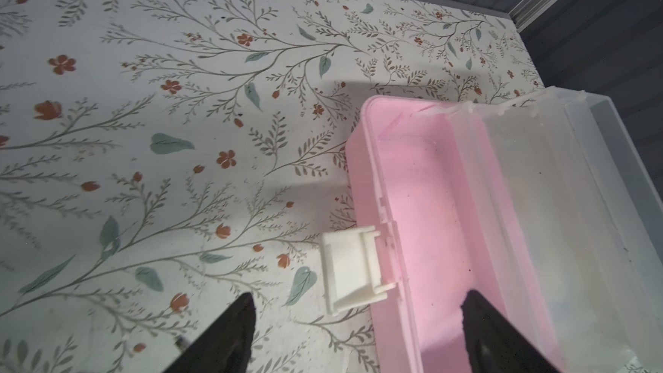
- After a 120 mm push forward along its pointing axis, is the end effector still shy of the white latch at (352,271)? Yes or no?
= No
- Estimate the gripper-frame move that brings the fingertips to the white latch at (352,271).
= 3 mm left / 58 mm down / 67 mm forward
